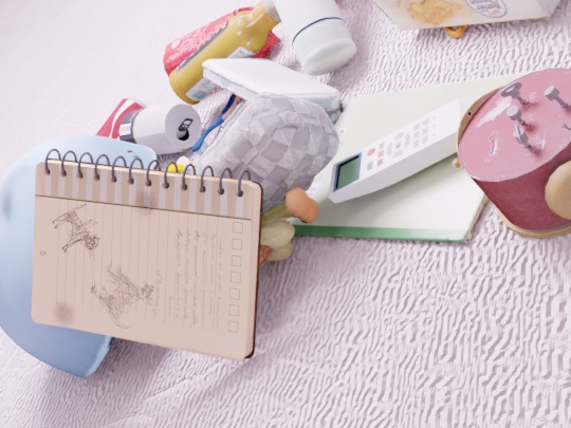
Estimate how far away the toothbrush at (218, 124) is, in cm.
122.6
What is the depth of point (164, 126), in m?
1.224
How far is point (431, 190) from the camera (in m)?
0.893
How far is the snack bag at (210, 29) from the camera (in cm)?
130.3
